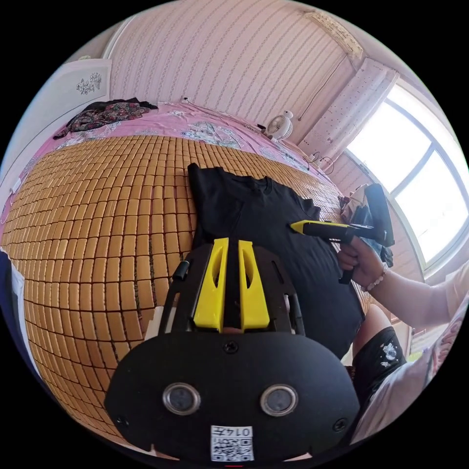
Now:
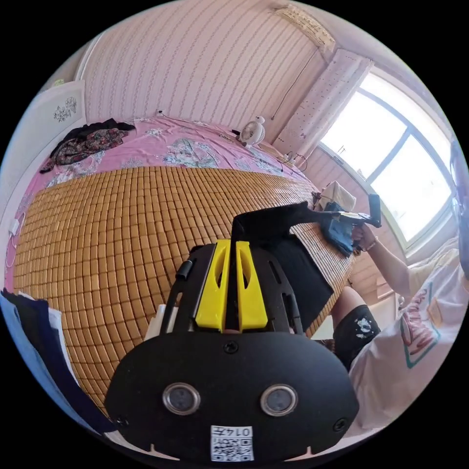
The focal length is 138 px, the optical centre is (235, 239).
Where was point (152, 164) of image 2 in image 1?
[167, 135]
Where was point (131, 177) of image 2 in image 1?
[142, 142]
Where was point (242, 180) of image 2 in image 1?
[267, 165]
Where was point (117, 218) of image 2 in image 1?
[111, 177]
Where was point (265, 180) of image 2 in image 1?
[291, 172]
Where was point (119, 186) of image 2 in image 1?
[125, 149]
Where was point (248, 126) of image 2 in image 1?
[275, 120]
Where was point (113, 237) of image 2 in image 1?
[99, 197]
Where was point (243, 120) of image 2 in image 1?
[269, 116]
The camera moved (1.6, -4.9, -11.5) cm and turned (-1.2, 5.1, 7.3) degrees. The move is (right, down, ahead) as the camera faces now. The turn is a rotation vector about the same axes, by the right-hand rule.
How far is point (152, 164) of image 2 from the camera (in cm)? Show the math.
Match in image 1: (167, 135)
Lens distortion: too large to triangulate
Depth by eye ≈ 49.6 cm
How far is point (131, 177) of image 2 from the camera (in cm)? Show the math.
Match in image 1: (142, 142)
Lens distortion: too large to triangulate
Depth by eye ≈ 41.2 cm
